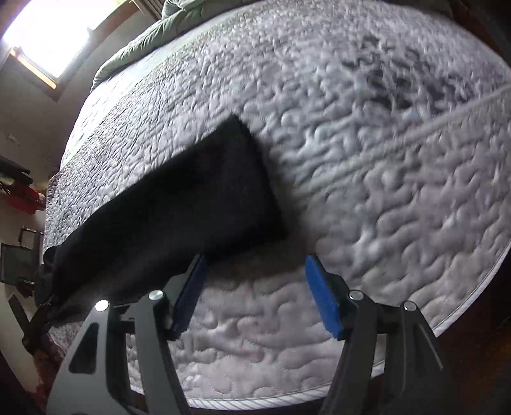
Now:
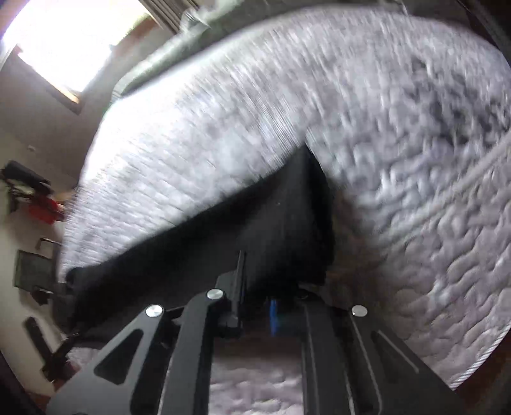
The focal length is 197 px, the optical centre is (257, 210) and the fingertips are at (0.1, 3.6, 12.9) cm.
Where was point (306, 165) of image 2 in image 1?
[241, 133]
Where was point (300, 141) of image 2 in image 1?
[237, 112]
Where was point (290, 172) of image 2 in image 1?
[226, 139]
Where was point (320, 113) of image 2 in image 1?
[257, 88]
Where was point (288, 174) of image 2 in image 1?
[224, 140]
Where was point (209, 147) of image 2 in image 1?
[167, 123]
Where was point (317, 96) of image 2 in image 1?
[259, 74]
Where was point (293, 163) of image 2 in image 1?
[228, 131]
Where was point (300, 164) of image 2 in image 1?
[235, 133]
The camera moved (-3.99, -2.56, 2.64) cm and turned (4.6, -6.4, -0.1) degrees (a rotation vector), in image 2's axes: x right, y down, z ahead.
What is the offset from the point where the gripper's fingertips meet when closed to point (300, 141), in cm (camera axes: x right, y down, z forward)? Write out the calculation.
Match in image 1: (237, 112)
Lens distortion: too large to triangulate
Estimated depth ≈ 17.8 cm
Right of the camera ≈ 4.2 cm
Down from the camera ≈ -6.6 cm
From the fingertips = (right, down, depth) - fingertips = (4.2, -6.6, 17.8) - (0.1, 3.6, 12.9) = (4.1, -10.2, 4.9) cm
Between the fingers? no
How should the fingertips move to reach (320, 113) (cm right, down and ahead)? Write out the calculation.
Match in image 1: (257, 88)
Lens distortion: too large to triangulate
Estimated depth ≈ 17.9 cm
Right of the camera ≈ 6.5 cm
Down from the camera ≈ -10.0 cm
From the fingertips = (right, down, depth) - fingertips = (6.5, -10.0, 17.9) - (0.1, 3.6, 12.9) = (6.4, -13.6, 5.0) cm
Between the fingers? no
